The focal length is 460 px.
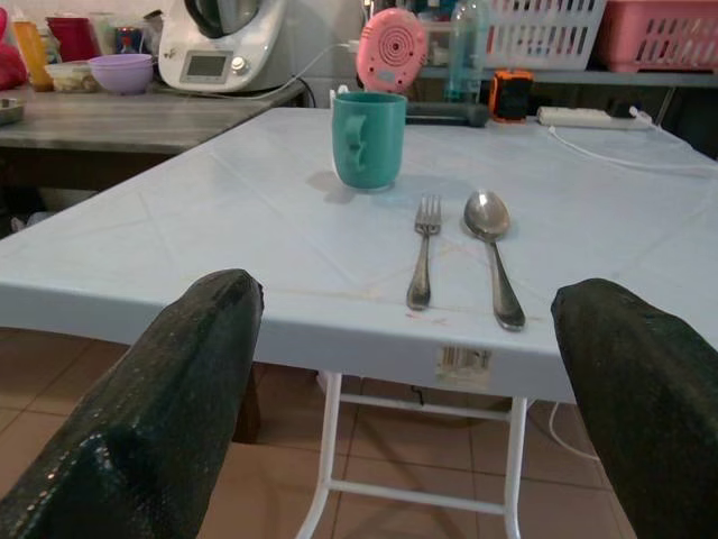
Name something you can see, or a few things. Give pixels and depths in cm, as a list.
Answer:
- mug (368, 139): 45.4 cm

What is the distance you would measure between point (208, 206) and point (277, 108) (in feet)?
1.828

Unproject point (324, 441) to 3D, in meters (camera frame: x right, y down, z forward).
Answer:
(-0.062, 0.327, 0.836)

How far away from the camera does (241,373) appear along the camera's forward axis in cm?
9.0

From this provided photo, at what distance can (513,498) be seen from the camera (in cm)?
80.2

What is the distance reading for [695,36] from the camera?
0.810m

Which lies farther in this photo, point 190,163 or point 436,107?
point 436,107

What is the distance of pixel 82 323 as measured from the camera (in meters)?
0.324

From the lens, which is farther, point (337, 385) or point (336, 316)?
point (337, 385)

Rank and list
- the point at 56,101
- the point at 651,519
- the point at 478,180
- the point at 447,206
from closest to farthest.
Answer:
1. the point at 651,519
2. the point at 447,206
3. the point at 478,180
4. the point at 56,101

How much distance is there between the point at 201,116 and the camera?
2.878 feet

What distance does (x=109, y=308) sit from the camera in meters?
0.314

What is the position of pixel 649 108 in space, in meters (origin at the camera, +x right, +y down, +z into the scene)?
(0.654, -0.349, 1.025)

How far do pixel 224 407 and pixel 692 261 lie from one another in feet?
1.364

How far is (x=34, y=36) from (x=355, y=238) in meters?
1.152

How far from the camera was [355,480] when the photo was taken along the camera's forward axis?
0.996 m

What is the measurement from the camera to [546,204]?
47.6cm

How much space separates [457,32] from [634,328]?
92.0 centimetres
